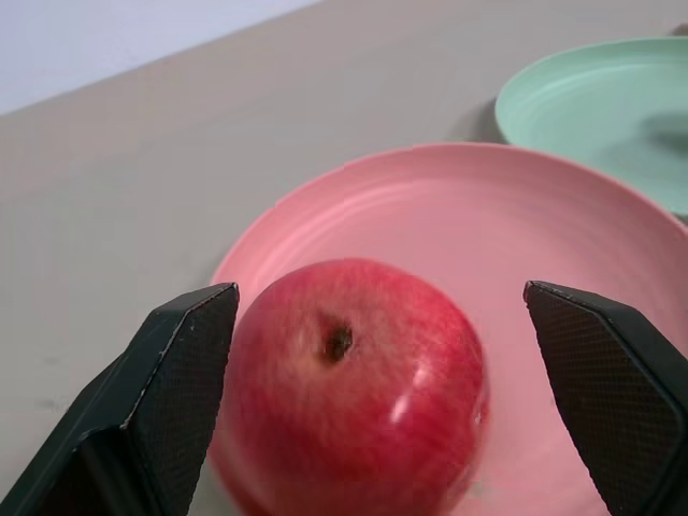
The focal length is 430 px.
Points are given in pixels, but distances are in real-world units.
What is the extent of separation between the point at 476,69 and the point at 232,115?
8.03 inches

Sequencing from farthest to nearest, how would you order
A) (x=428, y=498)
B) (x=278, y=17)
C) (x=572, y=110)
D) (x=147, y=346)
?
(x=278, y=17) → (x=572, y=110) → (x=428, y=498) → (x=147, y=346)

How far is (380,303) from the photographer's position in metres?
0.11

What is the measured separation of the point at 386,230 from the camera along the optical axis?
0.712 feet

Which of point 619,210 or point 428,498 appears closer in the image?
point 428,498

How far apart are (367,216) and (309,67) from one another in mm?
246

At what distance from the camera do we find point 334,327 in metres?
0.10

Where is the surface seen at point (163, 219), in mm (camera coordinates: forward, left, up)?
(261, 112, 25)

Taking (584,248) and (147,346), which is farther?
(584,248)

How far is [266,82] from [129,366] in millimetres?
379

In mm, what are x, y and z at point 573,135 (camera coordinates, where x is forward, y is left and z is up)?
(251, -137, 75)

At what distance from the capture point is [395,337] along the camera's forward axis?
102 millimetres

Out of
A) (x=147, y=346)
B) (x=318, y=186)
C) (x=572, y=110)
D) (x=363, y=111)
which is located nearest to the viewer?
(x=147, y=346)

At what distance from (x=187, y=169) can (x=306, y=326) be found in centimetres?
23.5

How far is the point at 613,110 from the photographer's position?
10.40 inches

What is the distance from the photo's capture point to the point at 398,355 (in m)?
0.10

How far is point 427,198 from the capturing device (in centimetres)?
22.6

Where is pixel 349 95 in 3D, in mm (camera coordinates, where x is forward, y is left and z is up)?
(344, -4, 135)

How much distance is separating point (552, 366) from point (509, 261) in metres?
0.10

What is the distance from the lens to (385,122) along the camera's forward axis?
0.30 m

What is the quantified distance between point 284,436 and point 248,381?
16 mm

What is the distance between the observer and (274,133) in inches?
12.47
